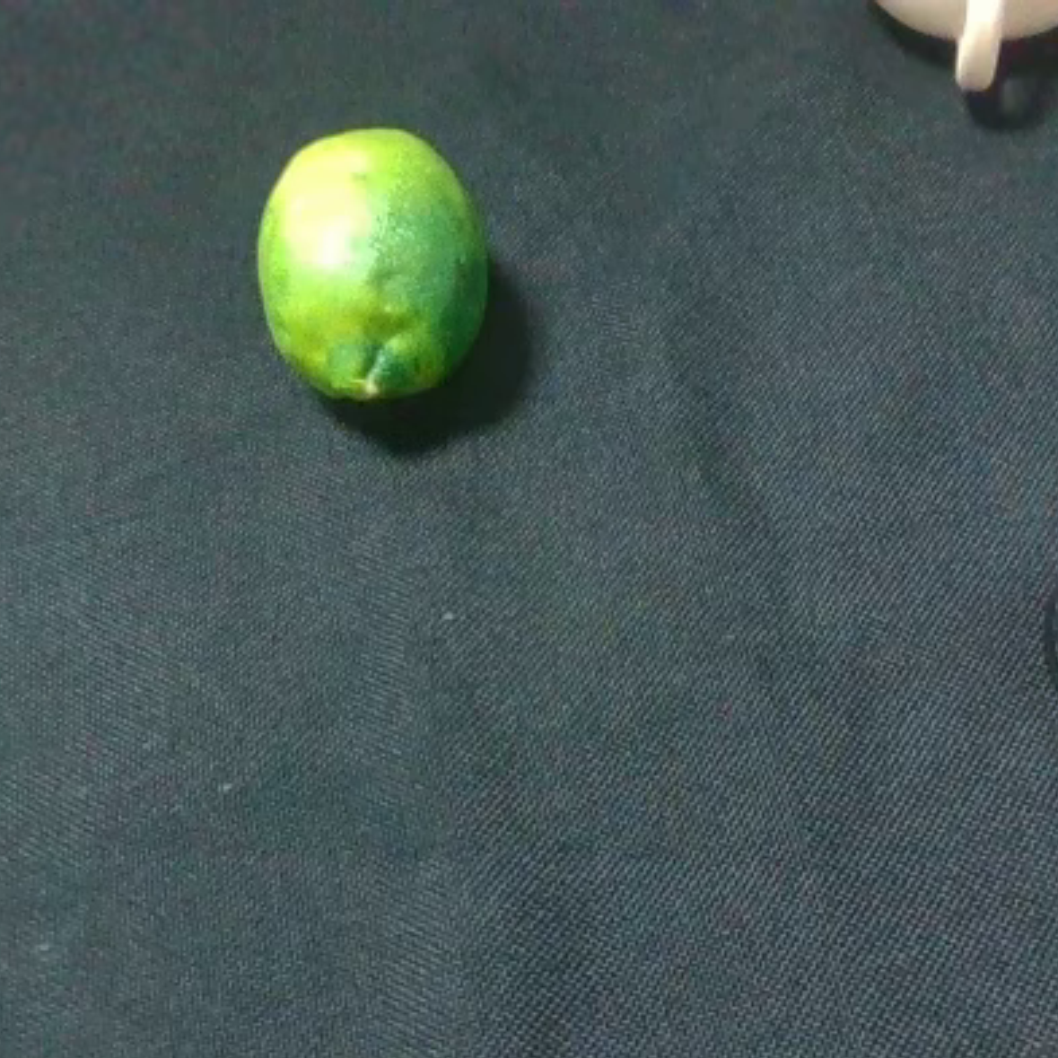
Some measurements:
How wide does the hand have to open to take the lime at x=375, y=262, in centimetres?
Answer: 6.2 cm
